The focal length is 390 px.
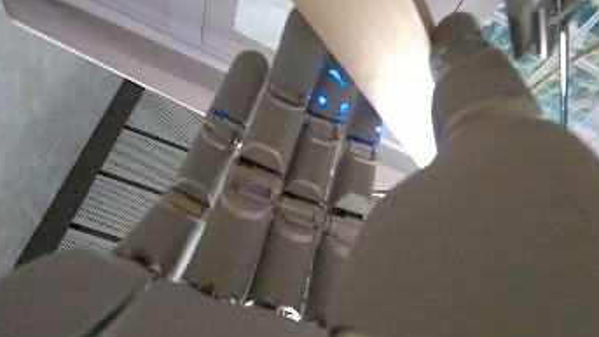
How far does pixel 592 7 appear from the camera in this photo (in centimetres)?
50.5

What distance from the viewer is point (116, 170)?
1432 mm

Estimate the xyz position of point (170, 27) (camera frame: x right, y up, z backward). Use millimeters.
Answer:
(-216, 215, -697)

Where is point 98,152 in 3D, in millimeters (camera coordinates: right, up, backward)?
(-716, 43, -1448)

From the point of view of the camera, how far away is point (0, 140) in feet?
3.230

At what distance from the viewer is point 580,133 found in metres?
0.636

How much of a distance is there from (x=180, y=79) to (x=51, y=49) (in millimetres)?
525

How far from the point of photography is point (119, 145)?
1.485 m

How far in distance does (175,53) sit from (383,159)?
43.7 centimetres

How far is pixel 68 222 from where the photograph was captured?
1304 mm

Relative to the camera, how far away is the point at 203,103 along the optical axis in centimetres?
80.4

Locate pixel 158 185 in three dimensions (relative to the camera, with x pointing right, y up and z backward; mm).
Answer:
(-512, -67, -1446)

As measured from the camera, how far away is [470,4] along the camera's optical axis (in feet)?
1.775

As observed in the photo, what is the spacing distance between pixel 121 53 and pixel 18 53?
1.190ft

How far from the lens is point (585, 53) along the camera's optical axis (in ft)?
1.788
